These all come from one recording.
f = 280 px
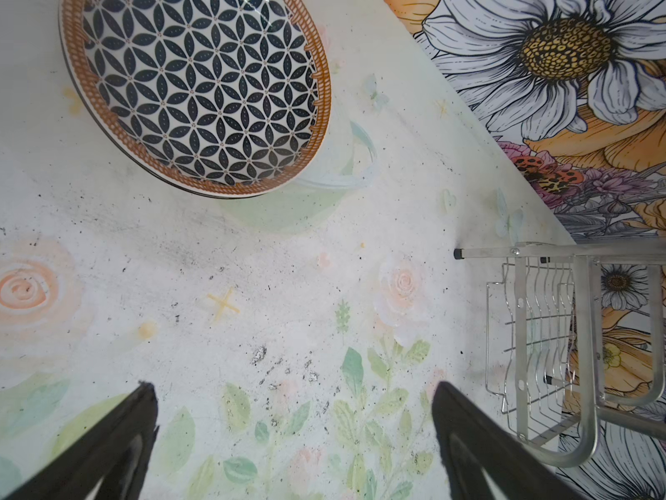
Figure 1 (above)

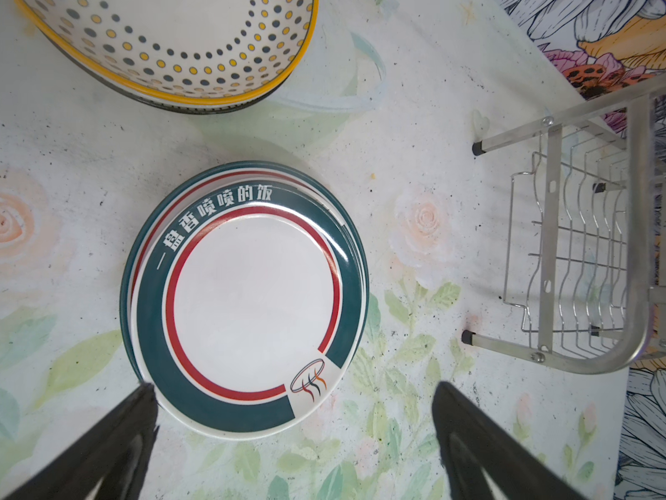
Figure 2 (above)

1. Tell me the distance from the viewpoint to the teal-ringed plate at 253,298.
It's about 236 mm away.
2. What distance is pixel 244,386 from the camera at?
The depth is 220 mm.
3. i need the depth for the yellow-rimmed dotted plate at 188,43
The camera is 188 mm from the yellow-rimmed dotted plate at 188,43.
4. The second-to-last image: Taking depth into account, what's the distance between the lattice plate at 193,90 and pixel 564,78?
The distance is about 508 mm.
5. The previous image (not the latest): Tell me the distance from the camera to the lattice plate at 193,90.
About 216 mm from the camera.
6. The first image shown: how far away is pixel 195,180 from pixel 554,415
Just about 819 mm.
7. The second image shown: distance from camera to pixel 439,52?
361 mm or so.
